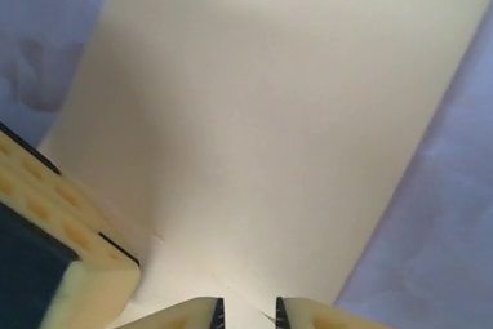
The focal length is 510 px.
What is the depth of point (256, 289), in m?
0.138
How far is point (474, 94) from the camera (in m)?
0.129
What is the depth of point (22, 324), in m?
0.105
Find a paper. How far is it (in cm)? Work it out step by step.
Location: (292, 14)
Opposite edges: (95, 35), (407, 163)
Size in the image = sqrt((407 - 95)^2 + (163 - 35)^2) = 337 px
True size: about 10.0 cm
Depth = focal length * true size / size in the image = 510 * 10.0 / 337 = 15.1 cm
